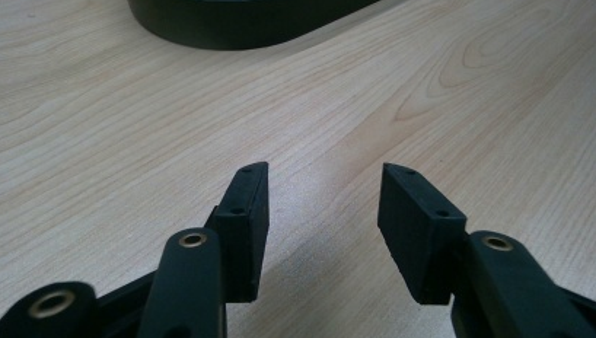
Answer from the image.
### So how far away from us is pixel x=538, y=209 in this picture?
5.6 in.

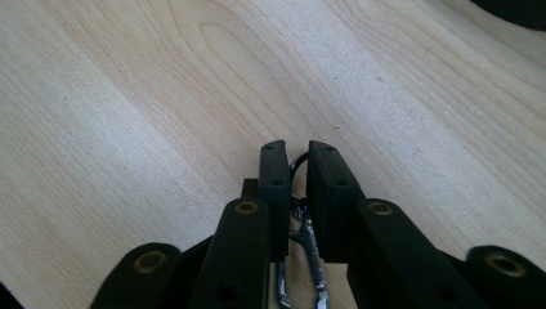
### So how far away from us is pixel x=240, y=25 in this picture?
4.8 in.

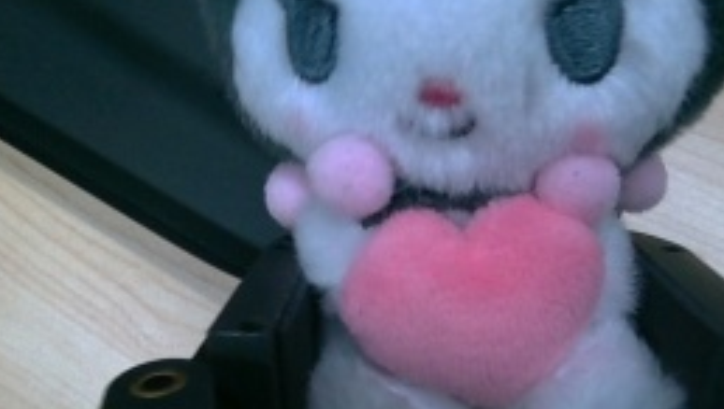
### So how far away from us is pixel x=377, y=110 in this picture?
2.7 in.

